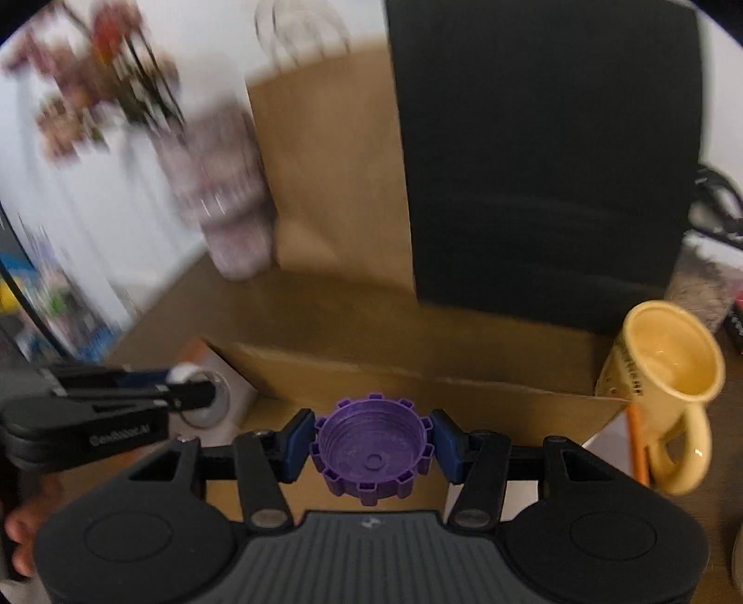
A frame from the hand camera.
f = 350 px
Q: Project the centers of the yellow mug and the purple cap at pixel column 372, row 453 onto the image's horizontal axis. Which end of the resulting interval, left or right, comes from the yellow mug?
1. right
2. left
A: 1.
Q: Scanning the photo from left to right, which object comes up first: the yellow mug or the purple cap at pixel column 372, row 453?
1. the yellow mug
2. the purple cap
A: 2.
